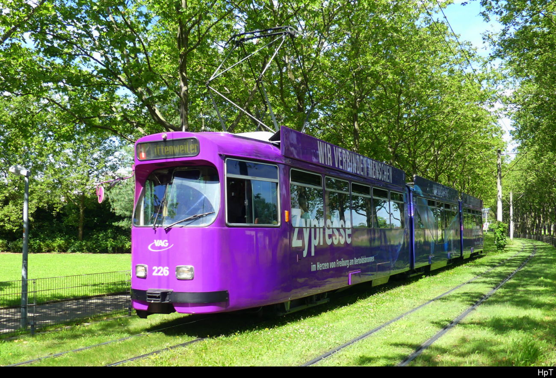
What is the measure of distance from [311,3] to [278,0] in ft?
6.78

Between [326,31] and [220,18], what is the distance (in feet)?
20.5

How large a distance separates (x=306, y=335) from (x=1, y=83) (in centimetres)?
956

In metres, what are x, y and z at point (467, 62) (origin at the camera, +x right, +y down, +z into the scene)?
(10.25, -6.88, 25.73)

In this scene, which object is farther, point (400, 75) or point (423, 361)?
point (400, 75)

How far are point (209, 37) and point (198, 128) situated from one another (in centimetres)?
715

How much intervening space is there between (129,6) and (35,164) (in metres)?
30.5

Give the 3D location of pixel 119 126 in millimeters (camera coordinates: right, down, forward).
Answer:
(-4629, -1832, 13844)

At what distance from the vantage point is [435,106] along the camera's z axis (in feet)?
86.2

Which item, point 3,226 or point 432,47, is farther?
point 3,226

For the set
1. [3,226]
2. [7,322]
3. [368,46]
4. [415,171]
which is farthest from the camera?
[3,226]

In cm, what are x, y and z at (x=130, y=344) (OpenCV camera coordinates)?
(-219, 232, 706)

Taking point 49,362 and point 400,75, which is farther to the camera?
point 400,75

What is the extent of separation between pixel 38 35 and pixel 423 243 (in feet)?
42.7

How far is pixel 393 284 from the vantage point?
1491 centimetres

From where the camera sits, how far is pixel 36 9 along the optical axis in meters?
11.2

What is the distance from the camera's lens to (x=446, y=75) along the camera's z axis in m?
25.2

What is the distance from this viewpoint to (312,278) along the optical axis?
9.14 meters

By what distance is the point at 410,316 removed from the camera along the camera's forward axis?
9.02 m

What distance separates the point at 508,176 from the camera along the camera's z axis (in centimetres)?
6316

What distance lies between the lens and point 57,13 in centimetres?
1232

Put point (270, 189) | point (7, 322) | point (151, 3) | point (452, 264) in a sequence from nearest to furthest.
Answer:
point (270, 189)
point (7, 322)
point (151, 3)
point (452, 264)

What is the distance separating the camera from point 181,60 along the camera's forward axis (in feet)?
42.8
